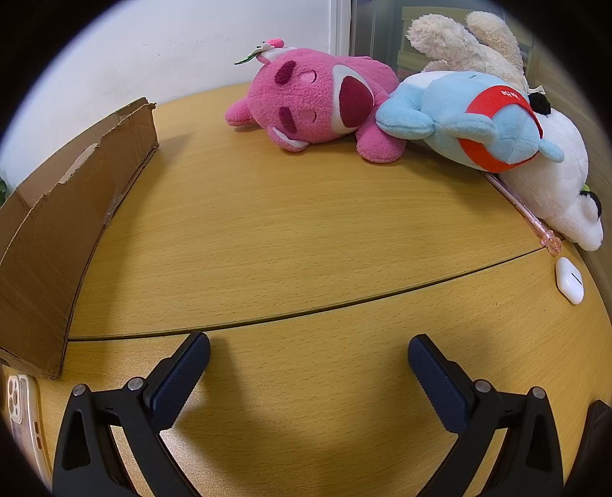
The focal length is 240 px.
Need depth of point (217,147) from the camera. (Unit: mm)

240mm

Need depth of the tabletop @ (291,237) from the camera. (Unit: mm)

150mm

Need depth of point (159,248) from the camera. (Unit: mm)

146mm

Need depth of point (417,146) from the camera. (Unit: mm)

245mm

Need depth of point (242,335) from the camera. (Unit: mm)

110mm

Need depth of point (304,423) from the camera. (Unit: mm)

85mm

